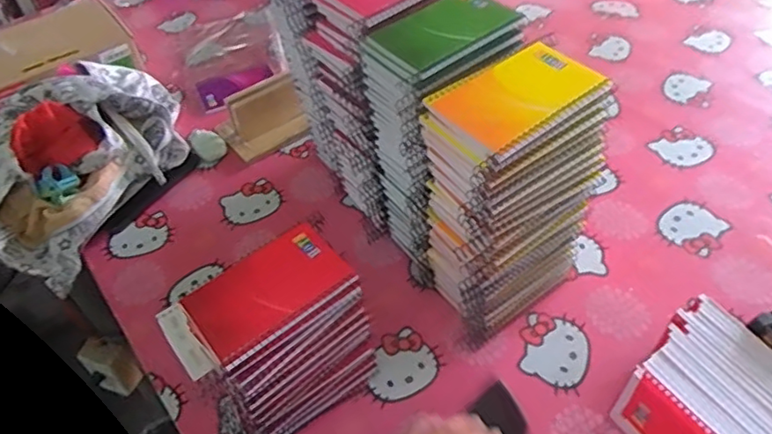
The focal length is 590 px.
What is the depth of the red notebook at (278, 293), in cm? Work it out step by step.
Edge pixels: (200, 334), (330, 245)
True size ≈ 13.6 cm
Size in pixels = √((330 - 200)² + (334 - 245)²) = 158 px
Distance = focal length · true size / size in pixels = 590 · 13.6 / 158 = 50.8 cm
